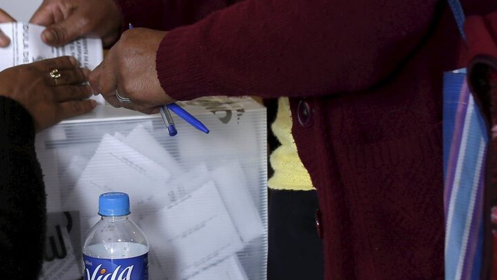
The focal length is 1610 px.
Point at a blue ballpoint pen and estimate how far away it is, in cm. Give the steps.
Location: (179, 114)
Edge pixels: (128, 24), (202, 132)
Size in pixels = √((202 - 128)² + (132 - 24)²) = 131 px
Real size ≈ 12.4 cm
Distance from the camera = focal length × real size / size in pixels = 1610 × 12.4 / 131 = 152.4 cm
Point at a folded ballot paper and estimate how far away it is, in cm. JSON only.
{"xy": [20, 54], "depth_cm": 163.8}
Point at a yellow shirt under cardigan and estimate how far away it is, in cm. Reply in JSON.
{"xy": [282, 133], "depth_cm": 158.0}
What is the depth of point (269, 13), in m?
1.374
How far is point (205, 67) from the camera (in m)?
1.412
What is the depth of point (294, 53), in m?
1.364
